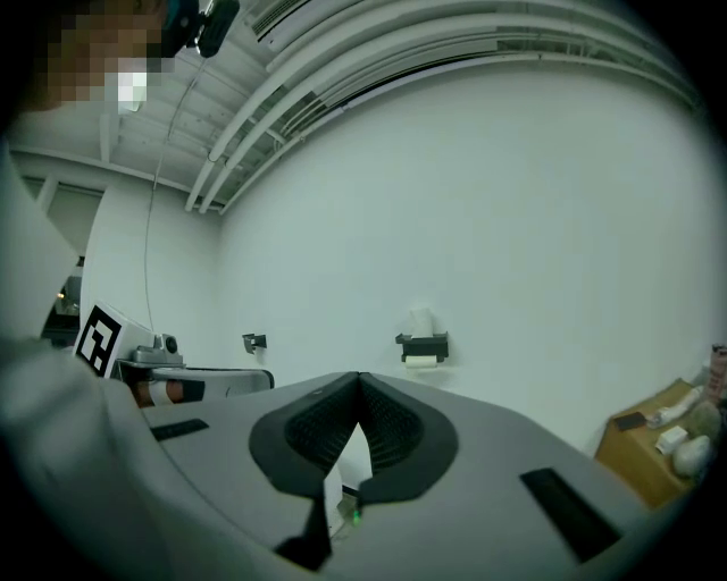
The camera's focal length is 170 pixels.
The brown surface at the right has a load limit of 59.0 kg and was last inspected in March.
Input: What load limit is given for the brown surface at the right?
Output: Its load limit is given as 59.0 kg.
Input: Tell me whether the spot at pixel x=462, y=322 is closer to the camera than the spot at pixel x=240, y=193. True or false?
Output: true
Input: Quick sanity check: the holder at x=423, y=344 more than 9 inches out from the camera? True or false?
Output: true
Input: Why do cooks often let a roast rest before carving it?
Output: Resting helps the meat hold on to its juices when it is cut.
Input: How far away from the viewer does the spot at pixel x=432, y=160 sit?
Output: 26.3 inches
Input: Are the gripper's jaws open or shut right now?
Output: The gripper looks closed, with the tips of its two black fingers meeting.
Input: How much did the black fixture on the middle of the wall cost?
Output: I can't tell what it cost from a photo.
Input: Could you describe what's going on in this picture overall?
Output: This is a wide, fisheye view of a plain room with pale walls and pipes running along the ceiling. A gripper with black fingers sits in the foreground, and part of a person with a blurred face is at the upper left. Black fixtures are mounted on the wall, and a brown surface with assorted items is at the right.
